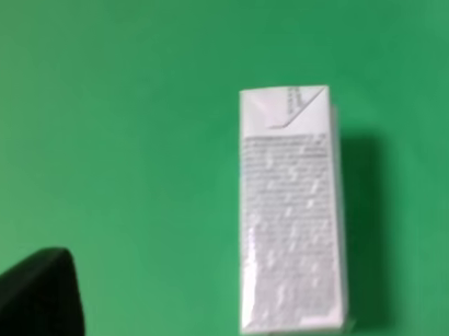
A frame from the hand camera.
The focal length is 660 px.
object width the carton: 0.04 m.
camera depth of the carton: 0.28 m.
